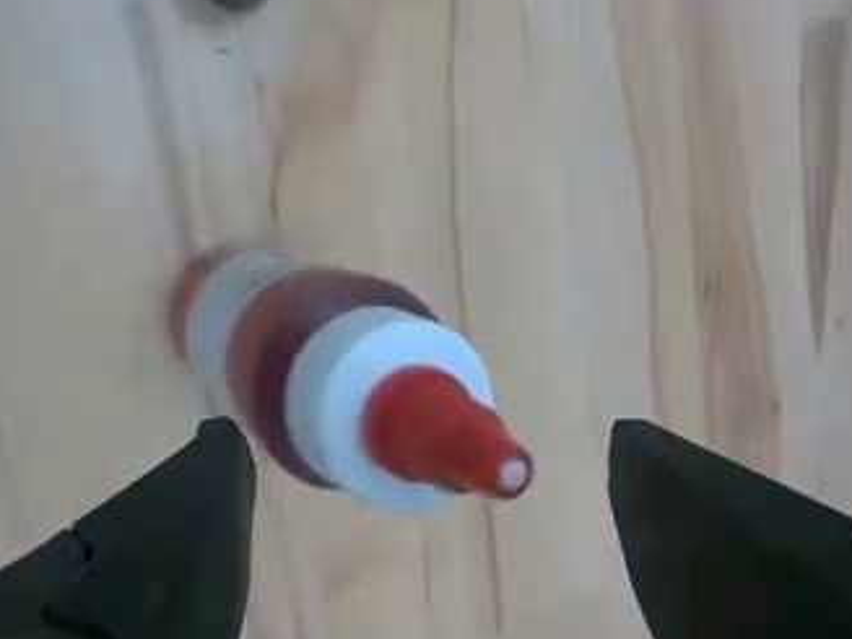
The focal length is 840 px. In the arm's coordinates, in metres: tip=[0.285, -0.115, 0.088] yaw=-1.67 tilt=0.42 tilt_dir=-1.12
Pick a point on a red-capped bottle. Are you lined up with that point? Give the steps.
Red-capped bottle: pixel (351, 396)
Going straight down, the gripper lands at: (435, 448)
Error right in the image: about -0.009 m
Error up in the image: about 0.005 m
Image right, in the arm's axes = (cos(yaw), sin(yaw)) = (cos(-1.67), sin(-1.67)) = (-0.099, -0.995)
Image up, in the arm's axes = (-sin(yaw), cos(yaw)) = (0.995, -0.099)
Move = error right * image right + error up * image up = -0.009 * (-0.099, -0.995) + 0.005 * (0.995, -0.099) = (0.006, 0.008) m
Goal = tip + move = (0.285, -0.115) + (0.006, 0.008) = (0.291, -0.107) m
Length of the move = sqrt(0.006^2 + 0.008^2) = 0.010 m
Lined up (within 0.02 m)? 0.010 < 0.02, so yes
